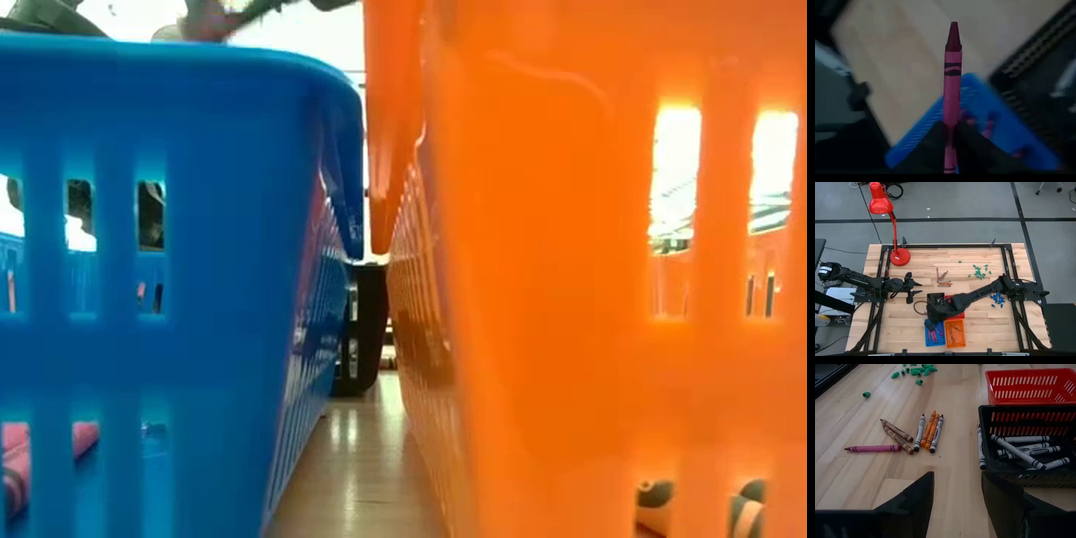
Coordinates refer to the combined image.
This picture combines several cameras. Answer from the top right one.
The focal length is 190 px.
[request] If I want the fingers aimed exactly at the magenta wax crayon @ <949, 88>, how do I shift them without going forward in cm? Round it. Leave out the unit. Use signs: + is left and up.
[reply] [0, 3]
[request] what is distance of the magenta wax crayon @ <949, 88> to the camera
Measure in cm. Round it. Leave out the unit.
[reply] 9
